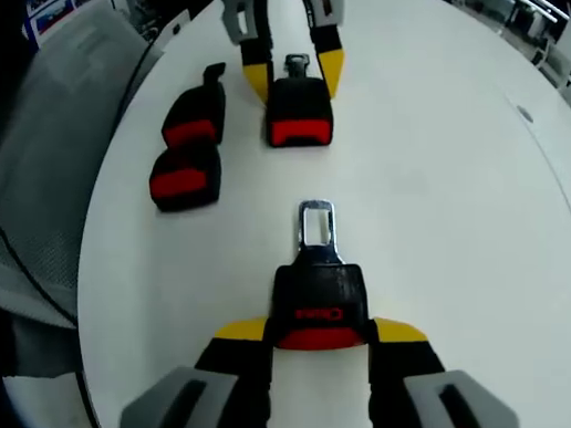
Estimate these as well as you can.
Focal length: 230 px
Seen from the camera, of the spot at pixel <168, 197> and the spot at pixel <213, 60> the further one is the spot at pixel <213, 60>.
When the spot at pixel <484, 341> and the spot at pixel <122, 128> are compared by camera distance, the farther is the spot at pixel <122, 128>.
Along the camera's viewing axis, the spot at pixel <260, 136> is 19.3 cm out.
Along the camera's viewing axis, the spot at pixel <283, 202> is 16.4 cm out.
From the lens, the spot at pixel <110, 215> is about 17.3 cm away.
